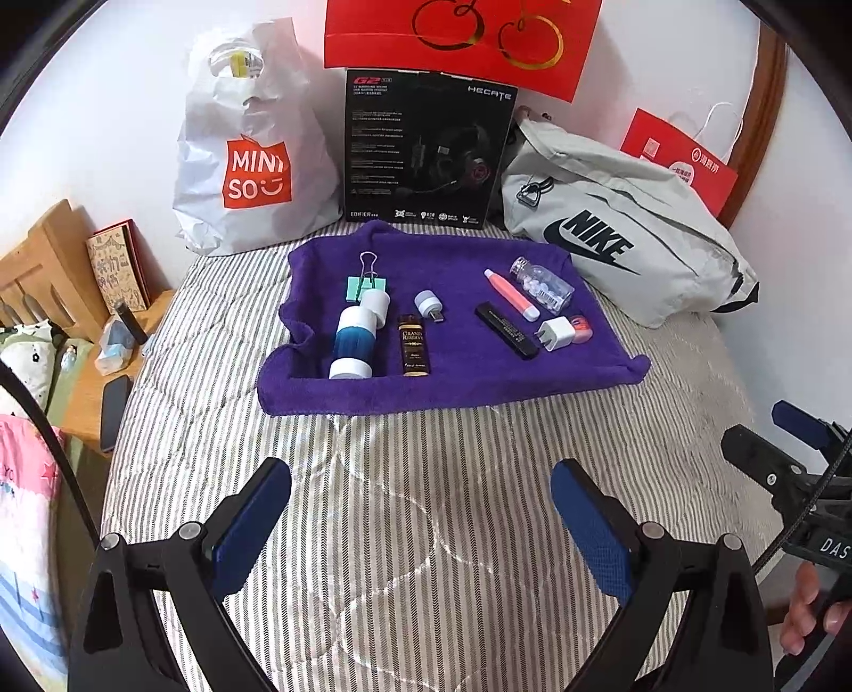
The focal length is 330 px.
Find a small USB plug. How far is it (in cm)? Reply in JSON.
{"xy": [428, 306], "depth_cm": 31.9}
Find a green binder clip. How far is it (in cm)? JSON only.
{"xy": [367, 285], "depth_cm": 33.4}
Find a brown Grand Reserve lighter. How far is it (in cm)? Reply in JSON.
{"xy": [412, 346], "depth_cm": 30.2}
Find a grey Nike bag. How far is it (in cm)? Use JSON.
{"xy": [628, 250], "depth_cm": 33.4}
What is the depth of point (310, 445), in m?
0.253
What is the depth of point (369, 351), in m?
0.270
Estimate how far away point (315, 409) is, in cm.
26.1
